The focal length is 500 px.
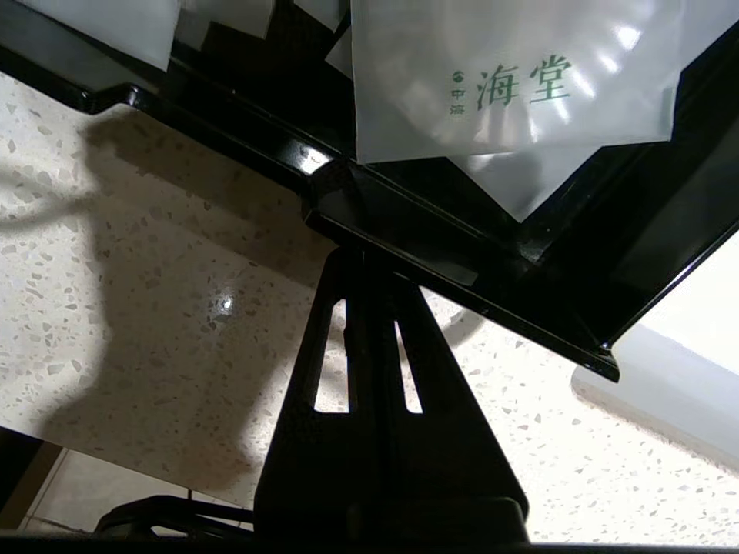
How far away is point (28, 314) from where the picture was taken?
17.0 cm

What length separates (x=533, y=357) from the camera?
205mm

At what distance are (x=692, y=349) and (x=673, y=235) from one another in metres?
0.108

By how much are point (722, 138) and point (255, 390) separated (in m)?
0.167

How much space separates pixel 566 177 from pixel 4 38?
129 millimetres

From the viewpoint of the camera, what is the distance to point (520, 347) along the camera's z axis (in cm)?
20.2

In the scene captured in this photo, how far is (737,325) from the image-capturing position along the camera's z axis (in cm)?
20.6

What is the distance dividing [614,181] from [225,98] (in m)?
0.104

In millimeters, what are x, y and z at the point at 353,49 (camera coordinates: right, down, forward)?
(-4, -49, 108)

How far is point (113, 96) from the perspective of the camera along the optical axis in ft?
0.295

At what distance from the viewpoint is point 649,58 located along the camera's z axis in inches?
4.23

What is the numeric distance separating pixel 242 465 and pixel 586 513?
0.578ft

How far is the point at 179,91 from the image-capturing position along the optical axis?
10.6 cm

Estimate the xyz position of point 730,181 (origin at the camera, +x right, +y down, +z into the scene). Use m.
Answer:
(0.080, -0.021, 0.119)

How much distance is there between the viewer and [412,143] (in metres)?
0.116

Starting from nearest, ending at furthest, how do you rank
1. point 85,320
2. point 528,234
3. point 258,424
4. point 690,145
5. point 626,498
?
point 690,145, point 528,234, point 85,320, point 258,424, point 626,498

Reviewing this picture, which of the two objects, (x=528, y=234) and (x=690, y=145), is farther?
(x=528, y=234)

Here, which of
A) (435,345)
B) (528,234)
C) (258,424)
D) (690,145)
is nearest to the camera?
(435,345)

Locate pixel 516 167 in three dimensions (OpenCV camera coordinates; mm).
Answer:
(37, -28, 133)

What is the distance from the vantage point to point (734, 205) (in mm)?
118

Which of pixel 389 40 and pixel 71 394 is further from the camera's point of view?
pixel 71 394

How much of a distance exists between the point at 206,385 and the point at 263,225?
0.075m

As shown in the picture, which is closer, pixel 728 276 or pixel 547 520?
pixel 728 276
